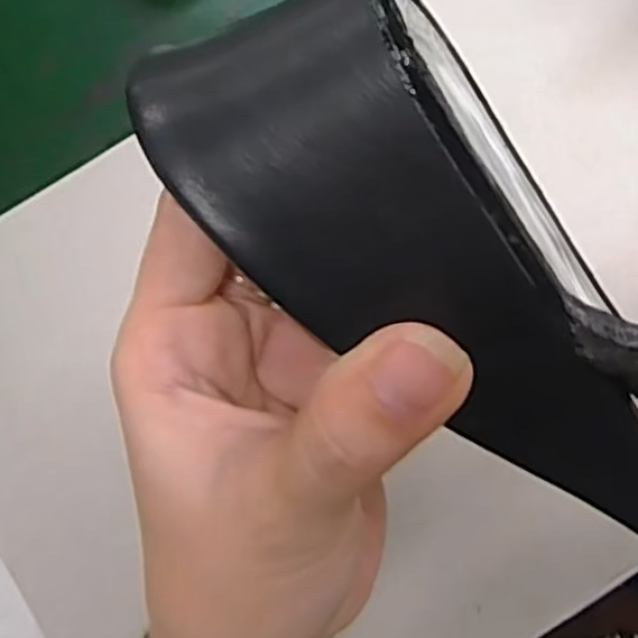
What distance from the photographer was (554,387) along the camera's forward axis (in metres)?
0.136

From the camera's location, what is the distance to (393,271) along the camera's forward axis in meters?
0.130

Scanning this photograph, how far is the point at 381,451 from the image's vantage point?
131 millimetres

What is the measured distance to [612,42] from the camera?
1.119ft

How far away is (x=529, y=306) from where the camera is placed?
0.130 m

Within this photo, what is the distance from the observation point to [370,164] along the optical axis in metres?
0.123

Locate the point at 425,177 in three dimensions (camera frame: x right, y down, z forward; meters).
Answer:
(0.019, -0.023, 0.121)

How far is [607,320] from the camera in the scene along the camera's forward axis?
5.01 inches

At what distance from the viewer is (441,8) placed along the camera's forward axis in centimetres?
36.0

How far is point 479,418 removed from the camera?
139 millimetres

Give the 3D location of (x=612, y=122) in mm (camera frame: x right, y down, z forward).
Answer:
(144, -95, 339)
